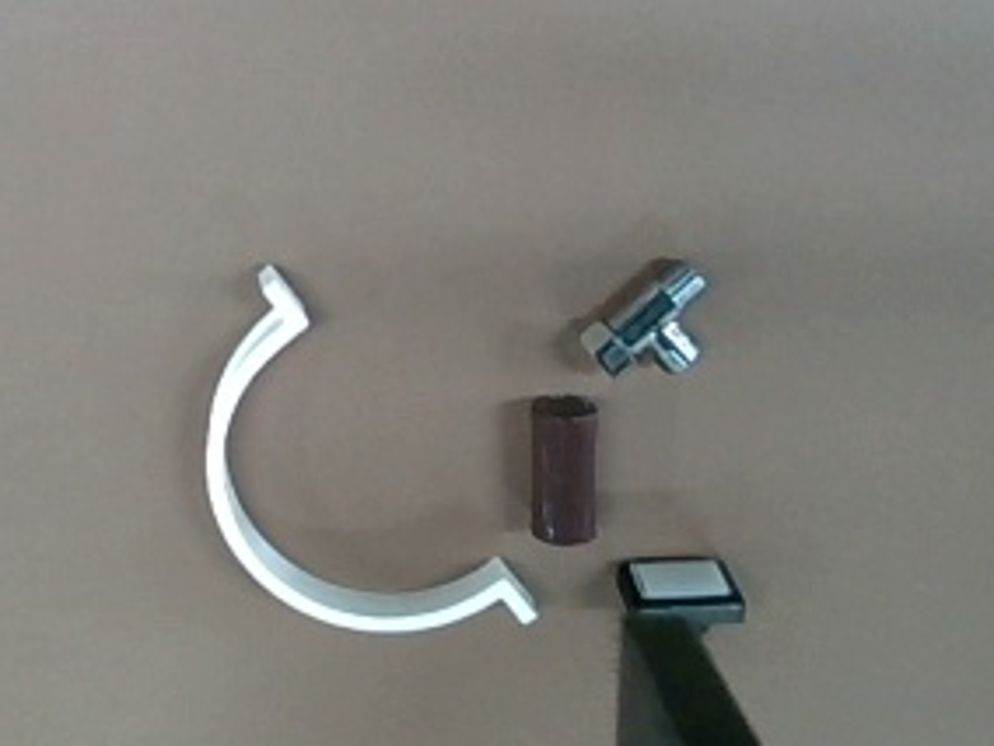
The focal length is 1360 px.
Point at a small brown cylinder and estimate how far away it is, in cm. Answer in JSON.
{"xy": [561, 425], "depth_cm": 58.9}
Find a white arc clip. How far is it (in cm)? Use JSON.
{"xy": [358, 611], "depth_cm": 61.4}
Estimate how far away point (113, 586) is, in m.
0.628
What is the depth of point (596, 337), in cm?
59.3
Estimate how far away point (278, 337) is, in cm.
59.3
